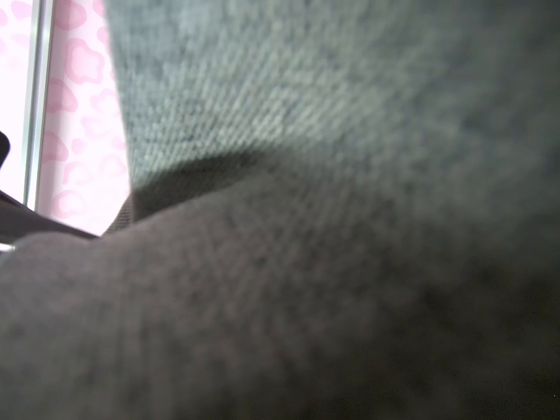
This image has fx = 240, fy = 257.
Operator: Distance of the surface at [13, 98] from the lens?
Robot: roughly 17.1 inches
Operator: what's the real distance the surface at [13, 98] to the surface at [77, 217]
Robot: roughly 10.3 inches
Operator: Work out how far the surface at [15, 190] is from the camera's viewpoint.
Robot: roughly 18.1 inches
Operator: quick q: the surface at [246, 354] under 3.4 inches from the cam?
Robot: yes
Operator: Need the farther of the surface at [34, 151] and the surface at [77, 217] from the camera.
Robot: the surface at [77, 217]
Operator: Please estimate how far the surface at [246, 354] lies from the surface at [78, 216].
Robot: roughly 28.0 inches
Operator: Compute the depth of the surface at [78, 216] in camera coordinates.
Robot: roughly 21.5 inches
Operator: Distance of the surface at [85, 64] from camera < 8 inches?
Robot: no
